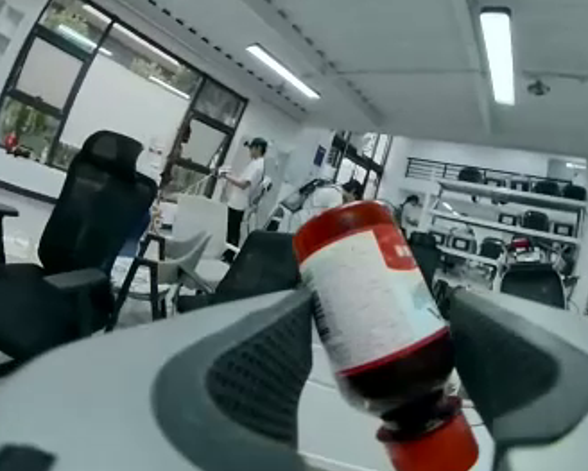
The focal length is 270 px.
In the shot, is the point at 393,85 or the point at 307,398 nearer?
the point at 307,398

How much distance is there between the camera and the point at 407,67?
93.60 inches

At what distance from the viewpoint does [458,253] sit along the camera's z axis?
2930mm

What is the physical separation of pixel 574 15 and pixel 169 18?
4.538 meters

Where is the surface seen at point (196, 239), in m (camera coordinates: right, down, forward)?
(-0.593, 0.034, 1.726)

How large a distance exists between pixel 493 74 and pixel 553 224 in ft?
6.654

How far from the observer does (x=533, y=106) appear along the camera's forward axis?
6.431ft

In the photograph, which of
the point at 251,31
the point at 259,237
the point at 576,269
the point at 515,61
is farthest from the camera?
the point at 251,31

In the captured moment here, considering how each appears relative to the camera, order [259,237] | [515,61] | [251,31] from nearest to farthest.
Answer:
[259,237] → [515,61] → [251,31]

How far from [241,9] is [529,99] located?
11.279 feet

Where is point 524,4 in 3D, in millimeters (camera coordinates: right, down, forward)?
(1486, -1530, 924)

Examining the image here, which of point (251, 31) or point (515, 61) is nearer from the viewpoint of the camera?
point (515, 61)

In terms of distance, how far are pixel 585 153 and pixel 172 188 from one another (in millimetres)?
5823

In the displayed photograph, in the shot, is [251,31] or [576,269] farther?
[251,31]

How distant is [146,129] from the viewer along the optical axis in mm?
3438

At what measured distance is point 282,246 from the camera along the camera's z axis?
120.1cm

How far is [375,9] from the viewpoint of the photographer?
171.7 centimetres

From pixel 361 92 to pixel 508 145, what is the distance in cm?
230.3

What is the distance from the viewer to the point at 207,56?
350.7 cm

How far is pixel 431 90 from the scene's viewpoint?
2.645 m

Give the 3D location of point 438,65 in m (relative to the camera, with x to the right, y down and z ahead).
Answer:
(1.416, -1.727, 2.108)

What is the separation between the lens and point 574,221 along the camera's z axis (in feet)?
6.844

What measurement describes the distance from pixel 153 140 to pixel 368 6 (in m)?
3.157
